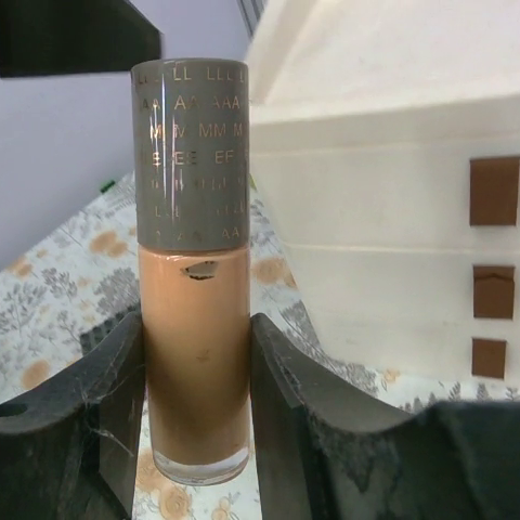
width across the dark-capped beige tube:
29 mm
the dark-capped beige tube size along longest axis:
113 mm
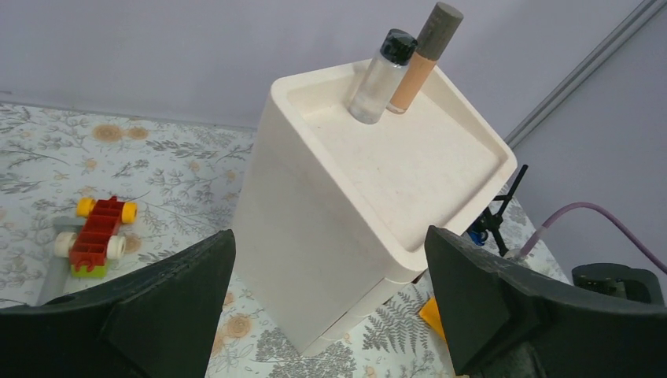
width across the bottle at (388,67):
33 mm
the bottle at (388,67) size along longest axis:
94 mm
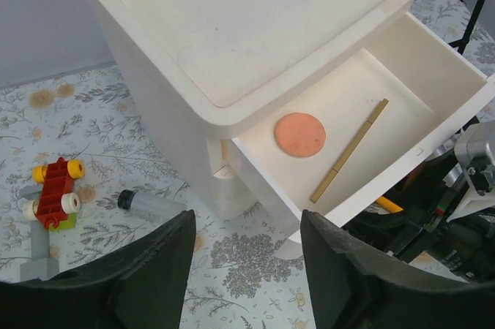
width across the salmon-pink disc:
55 mm
